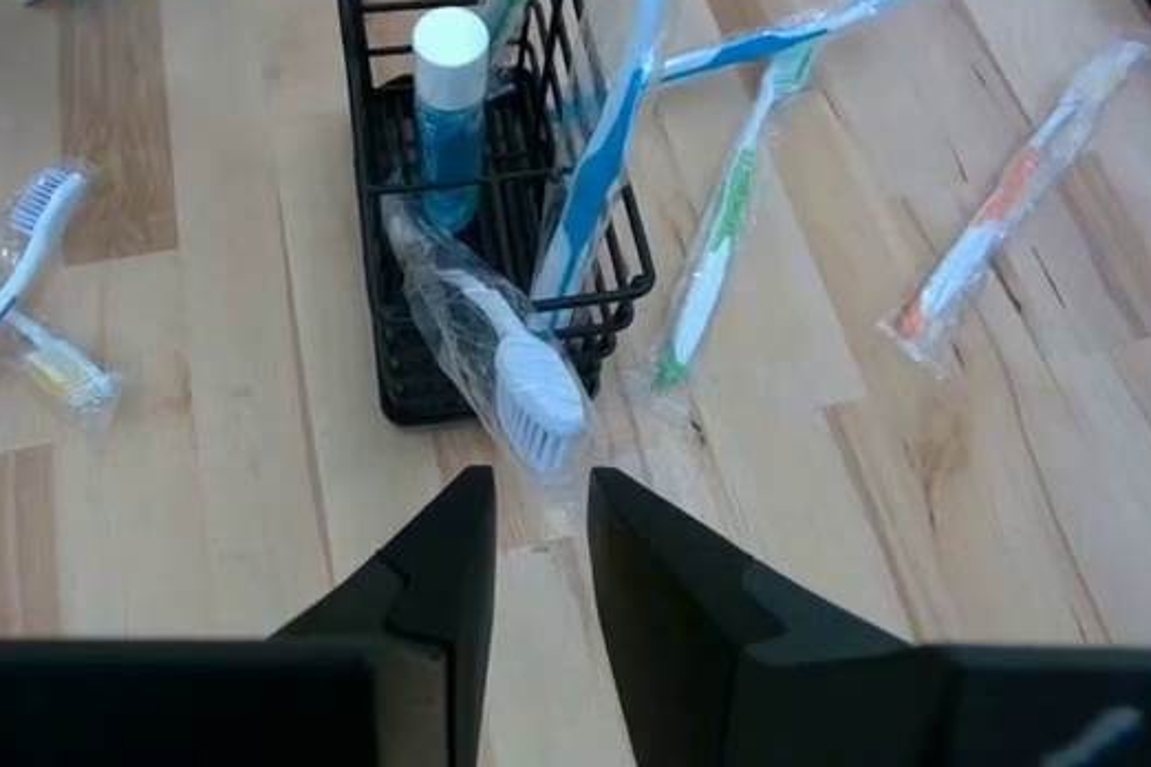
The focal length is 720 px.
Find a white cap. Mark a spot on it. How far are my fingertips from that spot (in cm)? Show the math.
Where the fingertips would meet: pixel (544, 494), depth ≈ 10.9 cm
White cap: pixel (453, 31), depth ≈ 21.1 cm
Ahead = object depth - fingertip depth = 21.1 - 10.9 = 10.2 cm
Right of the fingertips ≈ -1.7 cm
Down from the fingertips ≈ -12.0 cm
Total distance = sqrt(ahead^2 + right^2 + down^2) = sqrt(10.2^2 + (-1.7)^2 + (-12.0)^2) = 15.8 cm
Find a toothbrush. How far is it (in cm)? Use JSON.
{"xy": [790, 71], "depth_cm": 32.8}
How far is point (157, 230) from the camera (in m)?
0.30
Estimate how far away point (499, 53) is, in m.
0.28
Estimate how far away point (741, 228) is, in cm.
30.9
